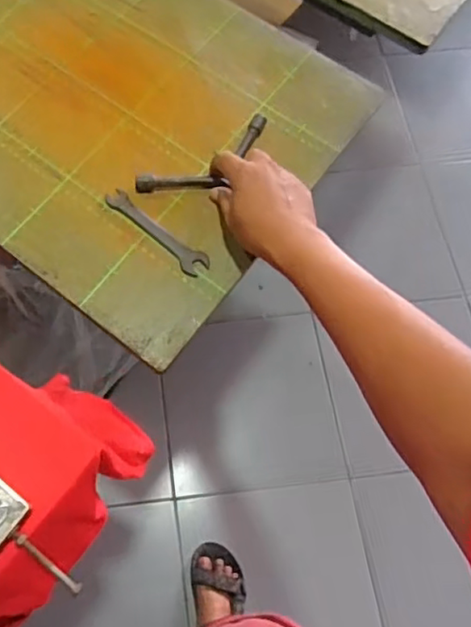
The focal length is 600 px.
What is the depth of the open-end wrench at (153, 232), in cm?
58.9
